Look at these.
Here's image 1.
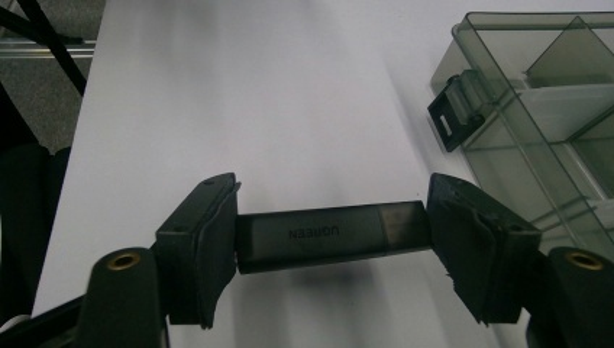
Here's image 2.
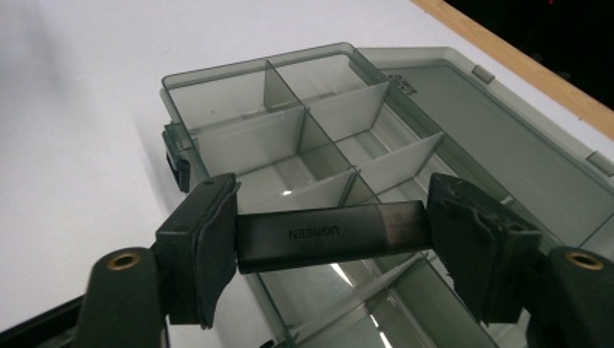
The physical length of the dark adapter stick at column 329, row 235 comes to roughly 53 mm.
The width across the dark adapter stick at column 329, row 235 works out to 14 mm.
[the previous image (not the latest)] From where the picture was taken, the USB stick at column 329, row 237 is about 86 mm away.
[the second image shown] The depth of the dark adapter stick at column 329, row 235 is 85 mm.
